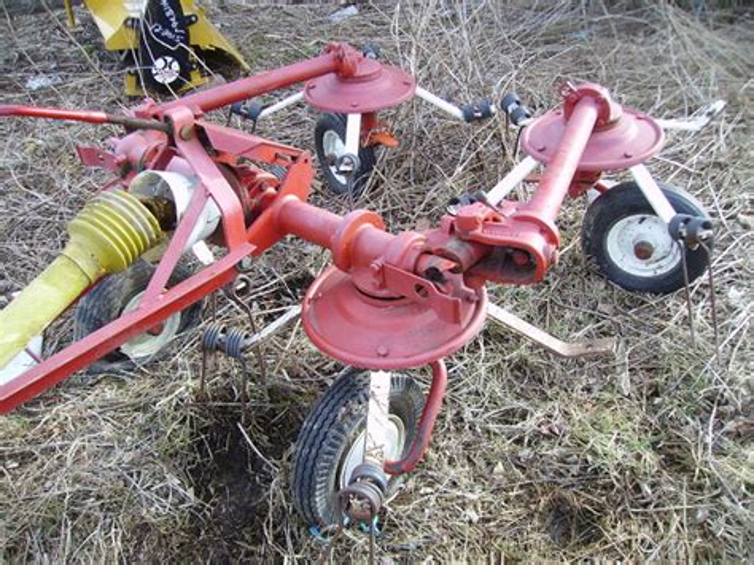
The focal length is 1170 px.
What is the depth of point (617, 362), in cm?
328.6
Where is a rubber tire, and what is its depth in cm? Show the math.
Position in the image: (339, 438)
Endpoints: (295, 505), (393, 374)
Size in pixels = √((393 - 295)² + (505 - 374)²) = 164 px
True size ≈ 37.7 cm
Depth = focal length × true size / size in pixels = 1170 × 37.7 / 164 = 269.0 cm
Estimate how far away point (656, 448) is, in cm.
305.8
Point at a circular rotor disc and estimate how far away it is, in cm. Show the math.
Position in the image: (380, 327)
Endpoints: (301, 314), (471, 338)
Size in pixels = √((471 - 301)² + (338 - 314)²) = 172 px
True size ≈ 38.2 cm
Depth = focal length × true size / size in pixels = 1170 × 38.2 / 172 = 259.8 cm
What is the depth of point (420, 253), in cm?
248.1
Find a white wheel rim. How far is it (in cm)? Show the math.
Position in the image: (360, 444)
Endpoints: (338, 478), (404, 427)
Size in pixels = √((404 - 338)² + (478 - 427)²) = 83 px
True size ≈ 20.6 cm
Depth = focal length × true size / size in pixels = 1170 × 20.6 / 83 = 290.4 cm
